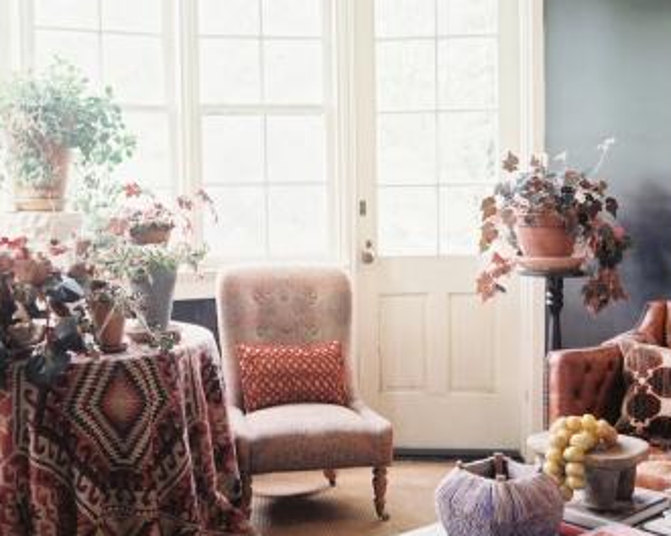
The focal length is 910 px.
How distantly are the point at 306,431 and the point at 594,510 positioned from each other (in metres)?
1.30

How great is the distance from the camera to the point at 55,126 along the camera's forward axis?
139 inches

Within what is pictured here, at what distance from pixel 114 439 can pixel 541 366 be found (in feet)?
7.97

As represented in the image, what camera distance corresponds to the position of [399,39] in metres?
4.73

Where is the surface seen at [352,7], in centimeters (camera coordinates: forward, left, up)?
(467, -9, 134)

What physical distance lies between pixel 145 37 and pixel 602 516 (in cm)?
315

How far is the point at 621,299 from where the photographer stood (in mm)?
4049

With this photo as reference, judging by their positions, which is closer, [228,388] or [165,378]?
[165,378]

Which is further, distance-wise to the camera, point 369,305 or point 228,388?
point 369,305

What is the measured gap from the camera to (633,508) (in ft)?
8.45

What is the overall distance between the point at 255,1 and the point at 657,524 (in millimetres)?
3254

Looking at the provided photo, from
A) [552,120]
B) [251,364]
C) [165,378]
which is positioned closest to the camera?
[165,378]

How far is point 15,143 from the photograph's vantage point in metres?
3.52

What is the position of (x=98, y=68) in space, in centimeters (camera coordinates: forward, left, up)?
(435, 116, 98)

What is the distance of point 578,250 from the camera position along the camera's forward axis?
4.12 meters

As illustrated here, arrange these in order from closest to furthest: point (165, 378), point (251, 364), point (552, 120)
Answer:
point (165, 378)
point (251, 364)
point (552, 120)

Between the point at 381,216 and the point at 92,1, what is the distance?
1.81 m

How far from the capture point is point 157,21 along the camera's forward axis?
4498 millimetres

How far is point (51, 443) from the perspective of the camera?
2.88 meters

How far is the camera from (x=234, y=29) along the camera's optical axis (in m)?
4.61

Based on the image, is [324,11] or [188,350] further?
[324,11]

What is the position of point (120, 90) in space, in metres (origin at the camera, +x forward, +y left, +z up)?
(4.41, 1.06, 0.88)

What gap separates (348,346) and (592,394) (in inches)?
43.2
